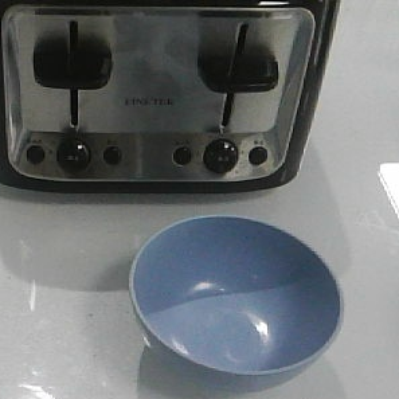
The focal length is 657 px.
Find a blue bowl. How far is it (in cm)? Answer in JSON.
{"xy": [238, 294], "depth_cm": 47.4}
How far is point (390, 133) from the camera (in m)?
0.626
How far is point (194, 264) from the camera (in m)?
0.470
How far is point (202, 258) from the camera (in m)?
0.469
